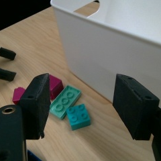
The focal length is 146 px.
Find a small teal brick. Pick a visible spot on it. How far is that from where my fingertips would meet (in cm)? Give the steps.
Where the fingertips would meet: pixel (81, 88), depth: about 11.2 cm
Small teal brick: pixel (78, 116), depth: about 22.8 cm
Ahead = object depth - fingertip depth = 22.8 - 11.2 = 11.6 cm
Right of the fingertips: about 0.4 cm
Down from the fingertips: about 5.0 cm
Total distance = sqrt(ahead^2 + right^2 + down^2) = sqrt(11.6^2 + 0.4^2 + 5.0^2) = 12.6 cm
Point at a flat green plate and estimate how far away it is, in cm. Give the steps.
Location: (65, 100)
Edges: (54, 114), (75, 88)
Size in pixels = sqrt((75 - 54)^2 + (114 - 88)^2) = 33 px
Physical size: about 6.2 cm
Distance = focal length * physical size / size in pixels = 146 * 6.2 / 33 = 27.4 cm
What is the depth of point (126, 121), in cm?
8.6
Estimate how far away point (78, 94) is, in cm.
26.6
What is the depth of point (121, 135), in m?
0.216
